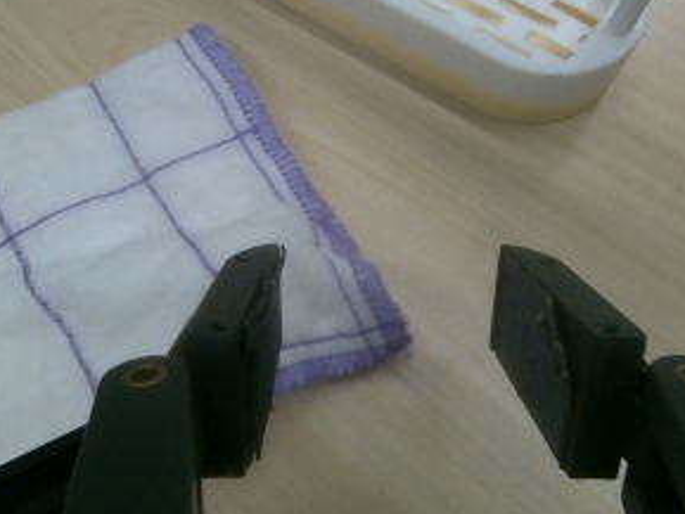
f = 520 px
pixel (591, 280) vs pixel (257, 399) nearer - pixel (257, 399)
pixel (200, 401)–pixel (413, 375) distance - 8.8cm
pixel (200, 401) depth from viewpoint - 7.1cm
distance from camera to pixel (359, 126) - 17.8cm
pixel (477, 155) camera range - 17.2cm
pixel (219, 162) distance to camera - 17.5cm
